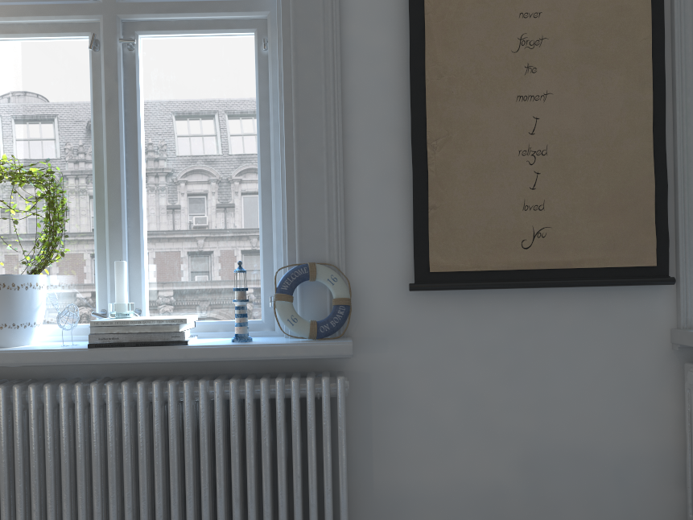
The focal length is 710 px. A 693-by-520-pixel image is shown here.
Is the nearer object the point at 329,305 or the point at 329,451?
the point at 329,451

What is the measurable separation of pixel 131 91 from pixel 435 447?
57.2 inches

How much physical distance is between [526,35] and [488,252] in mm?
648

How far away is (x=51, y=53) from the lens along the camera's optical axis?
89.8 inches

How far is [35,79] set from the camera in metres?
2.28

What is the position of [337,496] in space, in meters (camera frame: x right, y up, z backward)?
(-0.03, -0.71, -2.13)

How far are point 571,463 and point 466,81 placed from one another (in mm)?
1187

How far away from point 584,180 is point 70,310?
1.64 m

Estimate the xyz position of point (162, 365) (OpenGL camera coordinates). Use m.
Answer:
(-0.55, -0.32, -2.13)

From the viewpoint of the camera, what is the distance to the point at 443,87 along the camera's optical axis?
6.99 ft

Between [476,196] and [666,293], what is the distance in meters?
0.65

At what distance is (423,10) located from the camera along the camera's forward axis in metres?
2.13

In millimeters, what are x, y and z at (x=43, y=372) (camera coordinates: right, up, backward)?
(-910, -338, -2127)

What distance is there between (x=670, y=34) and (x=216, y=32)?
1391mm

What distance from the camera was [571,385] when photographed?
2.15 meters

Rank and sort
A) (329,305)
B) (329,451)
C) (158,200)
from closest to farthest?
(329,451) → (329,305) → (158,200)

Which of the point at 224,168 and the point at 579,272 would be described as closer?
the point at 579,272

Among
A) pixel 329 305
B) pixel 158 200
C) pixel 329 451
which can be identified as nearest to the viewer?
pixel 329 451

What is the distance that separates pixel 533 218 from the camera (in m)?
2.13

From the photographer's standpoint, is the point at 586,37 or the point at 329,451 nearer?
the point at 329,451

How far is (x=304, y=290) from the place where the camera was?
6.98ft

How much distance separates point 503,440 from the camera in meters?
2.14

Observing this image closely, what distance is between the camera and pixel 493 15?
84.1 inches
